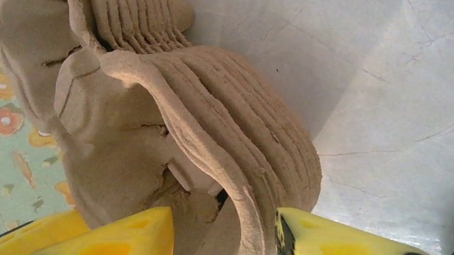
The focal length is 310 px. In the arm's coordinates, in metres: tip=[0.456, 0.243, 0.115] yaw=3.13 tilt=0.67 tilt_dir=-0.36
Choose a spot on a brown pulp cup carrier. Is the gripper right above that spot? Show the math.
Brown pulp cup carrier: pixel (200, 113)
Going straight down, the gripper lands at: (236, 212)
Offset right in the picture ≈ -0.017 m
Offset up in the picture ≈ 0.030 m
Picture right, in the arm's axes = (cos(yaw), sin(yaw)) = (cos(3.13), sin(3.13)) = (-1.000, 0.012)
Picture up, in the arm's axes = (-sin(yaw), cos(yaw)) = (-0.012, -1.000)
Move = offset right × picture right + offset up × picture up = -0.017 × (-1.000, 0.012) + 0.030 × (-0.012, -1.000) = (0.017, -0.030) m
Target = tip + move = (0.456, 0.243) + (0.017, -0.030) = (0.473, 0.213) m
Length of the move = √(0.017² + (-0.030)²) = 0.034 m
Lined up (within 0.02 m)? 0.034 ≥ 0.02, so no
